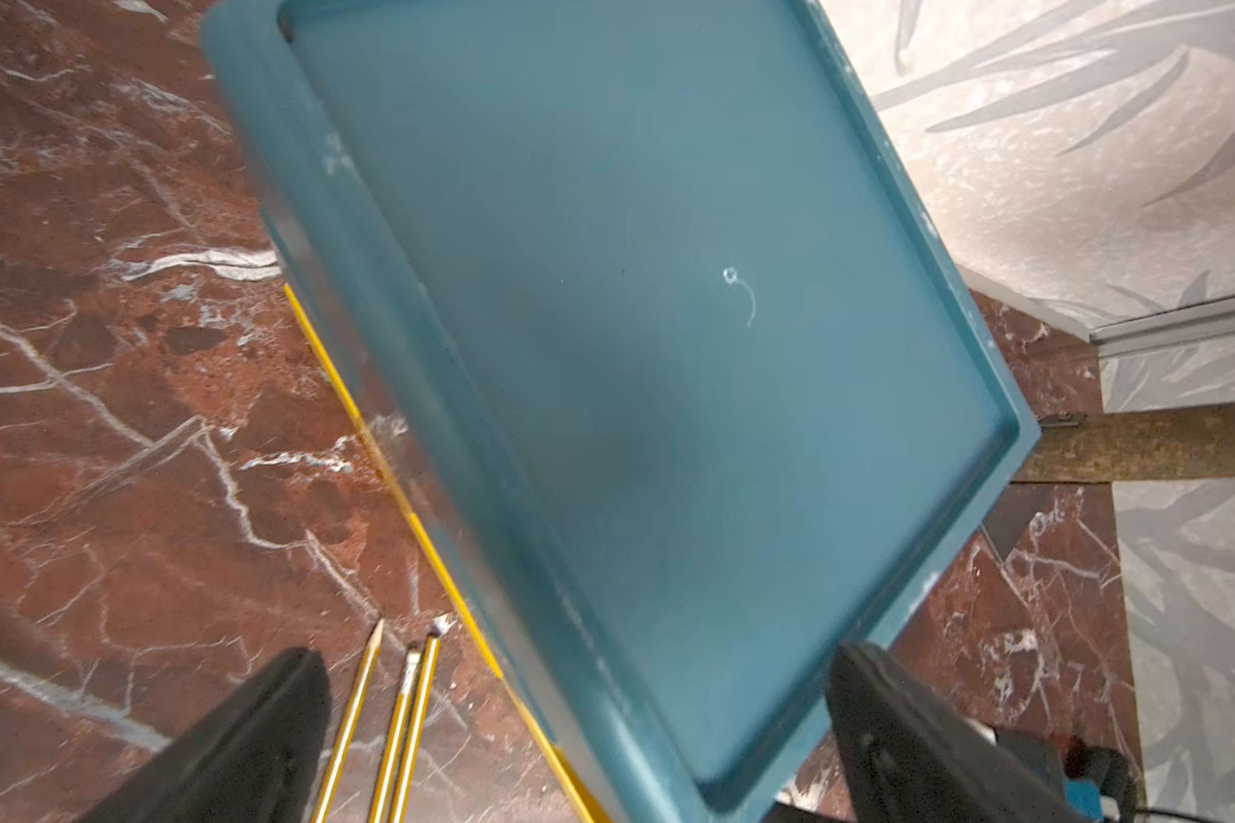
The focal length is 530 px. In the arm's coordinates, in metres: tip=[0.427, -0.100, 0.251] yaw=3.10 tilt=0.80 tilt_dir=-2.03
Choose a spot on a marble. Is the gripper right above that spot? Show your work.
Marble: pixel (114, 509)
Where the gripper would land: (418, 566)
Offset right in the picture ≈ -0.149 m
Offset up in the picture ≈ 0.030 m
Picture right, in the arm's axes = (cos(yaw), sin(yaw)) = (cos(3.10), sin(3.10)) = (-0.999, 0.042)
Picture up, in the arm's axes = (-sin(yaw), cos(yaw)) = (-0.042, -0.999)
Move = offset right × picture right + offset up × picture up = -0.149 × (-0.999, 0.042) + 0.030 × (-0.042, -0.999) = (0.148, -0.036) m
Goal = tip + move = (0.427, -0.100) + (0.148, -0.036) = (0.575, -0.136) m
Distance to move = √(0.148² + (-0.036)²) = 0.152 m
Lined up (within 0.02 m)? 0.152 ≥ 0.02, so no
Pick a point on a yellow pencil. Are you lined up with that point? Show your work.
Yellow pencil: pixel (374, 643)
Where the gripper would land: (418, 566)
Offset right in the picture ≈ -0.021 m
Offset up in the picture ≈ -0.037 m
Picture right, in the arm's axes = (cos(yaw), sin(yaw)) = (cos(3.10), sin(3.10)) = (-0.999, 0.042)
Picture up, in the arm's axes = (-sin(yaw), cos(yaw)) = (-0.042, -0.999)
Move = offset right × picture right + offset up × picture up = -0.021 × (-0.999, 0.042) + (-0.037) × (-0.042, -0.999) = (0.023, 0.036) m
Goal = tip + move = (0.427, -0.100) + (0.023, 0.036) = (0.450, -0.064) m
Distance to move = √(0.023² + 0.036²) = 0.043 m
Lined up (within 0.02 m)? 0.043 ≥ 0.02, so no
